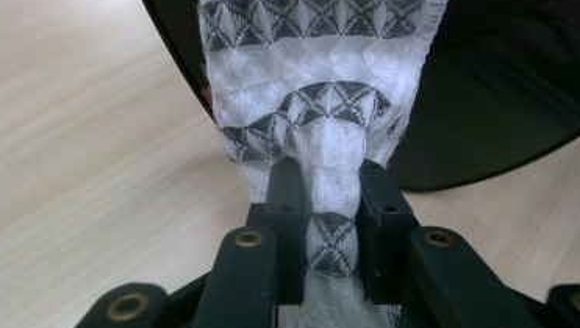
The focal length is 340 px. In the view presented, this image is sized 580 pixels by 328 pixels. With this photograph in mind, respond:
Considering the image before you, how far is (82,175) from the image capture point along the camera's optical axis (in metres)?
0.179

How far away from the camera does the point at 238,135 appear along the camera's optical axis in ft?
0.309

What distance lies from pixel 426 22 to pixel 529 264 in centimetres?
18.2

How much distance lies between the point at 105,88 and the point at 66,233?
0.290ft

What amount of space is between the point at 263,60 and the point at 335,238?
0.160 ft

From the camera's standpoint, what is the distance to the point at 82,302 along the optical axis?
6.08 inches

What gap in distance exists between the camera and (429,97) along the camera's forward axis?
0.150 m

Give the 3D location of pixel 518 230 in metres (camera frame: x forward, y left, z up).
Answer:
(0.206, -0.140, -0.041)

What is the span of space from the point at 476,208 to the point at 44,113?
0.260 metres

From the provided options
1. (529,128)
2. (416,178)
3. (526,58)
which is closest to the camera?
(526,58)

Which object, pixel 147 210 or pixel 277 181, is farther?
pixel 147 210

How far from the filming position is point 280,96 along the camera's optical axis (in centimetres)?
9.0

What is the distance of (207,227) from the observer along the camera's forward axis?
0.178m

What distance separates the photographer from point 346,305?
7.9 centimetres

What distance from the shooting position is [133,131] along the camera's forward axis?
19.4cm

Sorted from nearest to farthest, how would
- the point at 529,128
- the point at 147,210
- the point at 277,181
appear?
the point at 277,181, the point at 529,128, the point at 147,210

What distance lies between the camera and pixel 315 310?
80 millimetres

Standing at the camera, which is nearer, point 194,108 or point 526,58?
point 526,58

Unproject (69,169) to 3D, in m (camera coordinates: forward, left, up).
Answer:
(0.179, 0.117, -0.003)

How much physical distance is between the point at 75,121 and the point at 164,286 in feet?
0.352

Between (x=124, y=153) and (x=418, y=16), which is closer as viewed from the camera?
(x=418, y=16)

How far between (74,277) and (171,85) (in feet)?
0.389

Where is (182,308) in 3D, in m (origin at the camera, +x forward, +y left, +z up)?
(0.064, 0.020, -0.027)
